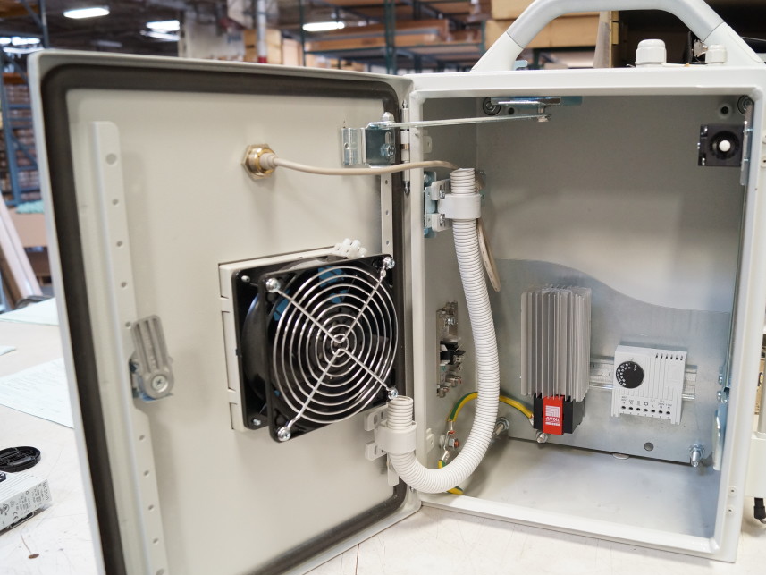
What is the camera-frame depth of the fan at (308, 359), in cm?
51.0
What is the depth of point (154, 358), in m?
0.42
